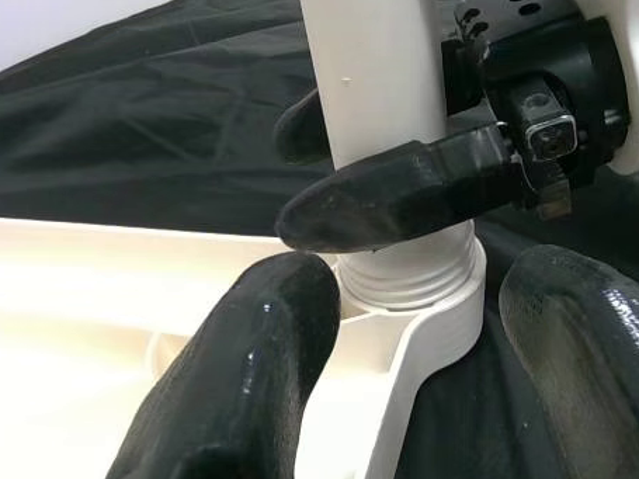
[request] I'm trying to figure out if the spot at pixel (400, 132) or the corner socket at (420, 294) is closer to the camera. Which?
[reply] The spot at pixel (400, 132) is closest.
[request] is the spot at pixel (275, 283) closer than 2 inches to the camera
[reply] no
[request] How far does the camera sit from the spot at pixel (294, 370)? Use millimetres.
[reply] 73 millimetres or so.
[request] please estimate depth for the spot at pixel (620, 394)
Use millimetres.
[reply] It's roughly 59 millimetres from the lens.
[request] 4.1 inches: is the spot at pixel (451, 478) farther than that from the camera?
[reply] yes
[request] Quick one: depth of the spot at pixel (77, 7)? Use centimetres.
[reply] Roughly 55.7 centimetres from the viewpoint.
